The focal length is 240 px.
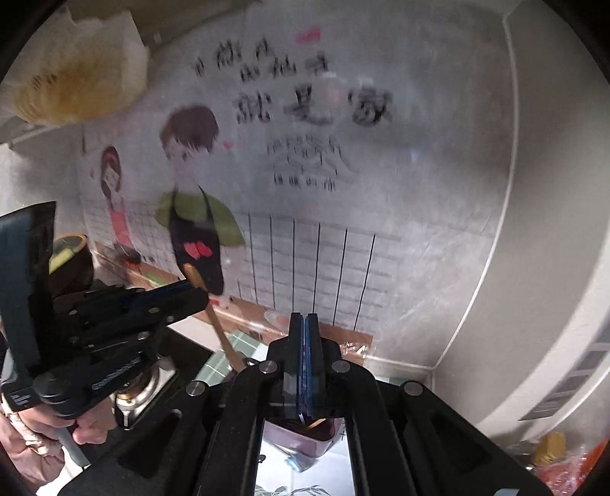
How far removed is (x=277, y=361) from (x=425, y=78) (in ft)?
1.09

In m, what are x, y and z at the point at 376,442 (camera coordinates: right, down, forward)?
(0.018, 0.046, 0.044)

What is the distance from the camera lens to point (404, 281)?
338 millimetres

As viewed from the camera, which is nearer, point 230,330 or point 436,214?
point 436,214

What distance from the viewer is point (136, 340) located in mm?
104

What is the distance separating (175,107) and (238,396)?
48.9 centimetres

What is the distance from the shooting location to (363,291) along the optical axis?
1.221 ft

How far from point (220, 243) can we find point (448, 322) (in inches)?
17.59

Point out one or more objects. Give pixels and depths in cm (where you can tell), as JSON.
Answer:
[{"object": "blurred wall poster", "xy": [305, 172], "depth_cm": 31.8}, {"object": "purple container", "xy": [305, 439], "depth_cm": 25.6}, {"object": "wooden handle", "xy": [219, 332]}, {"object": "dark pot", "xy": [73, 260]}, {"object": "stove burner", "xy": [141, 385], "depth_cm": 35.4}]

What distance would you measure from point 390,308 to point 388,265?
0.269ft

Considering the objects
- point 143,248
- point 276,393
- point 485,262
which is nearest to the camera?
point 276,393

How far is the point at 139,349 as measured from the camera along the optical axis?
9.9cm

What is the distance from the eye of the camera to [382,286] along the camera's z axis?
356 millimetres

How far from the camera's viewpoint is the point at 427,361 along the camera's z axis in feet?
1.28

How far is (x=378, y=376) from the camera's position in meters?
0.43

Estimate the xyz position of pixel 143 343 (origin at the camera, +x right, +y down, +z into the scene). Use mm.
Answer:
(-91, 48, 104)

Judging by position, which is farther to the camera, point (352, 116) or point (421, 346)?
point (421, 346)

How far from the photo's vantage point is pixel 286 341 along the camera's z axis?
9.8cm
